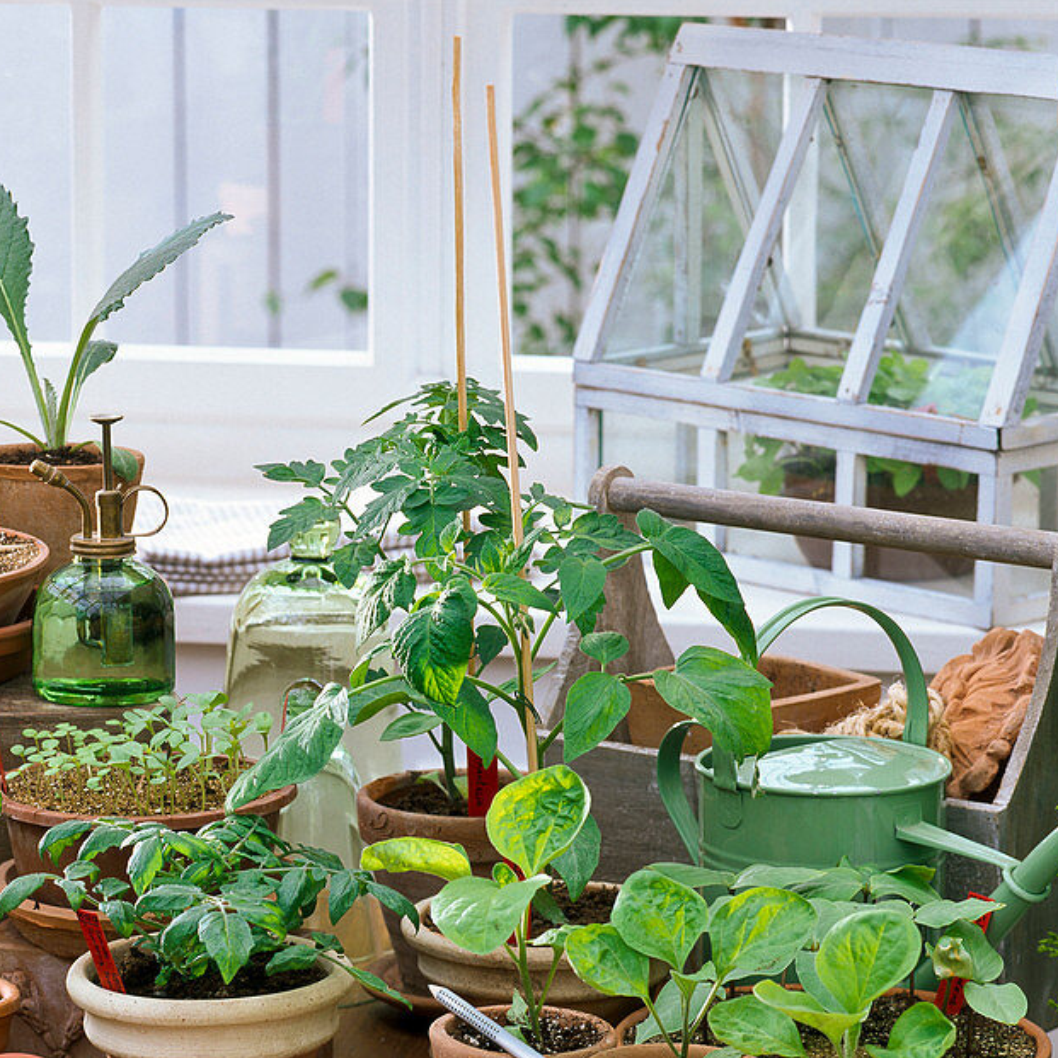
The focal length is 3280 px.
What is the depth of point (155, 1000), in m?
2.103
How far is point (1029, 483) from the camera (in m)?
2.925
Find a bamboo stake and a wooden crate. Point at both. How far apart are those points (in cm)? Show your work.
Bamboo stake: at (508, 409), depth ≈ 227.8 cm
Wooden crate: at (983, 822), depth ≈ 229.0 cm
Offset in the image plane ≈ 43.8 cm
Depth offset = 229.0 - 227.8 = 1.2 cm
Distance = sqrt(offset in the image plane^2 + depth offset^2) = sqrt(43.8^2 + 1.2^2) = 43.8 cm
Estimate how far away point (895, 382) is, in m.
3.022
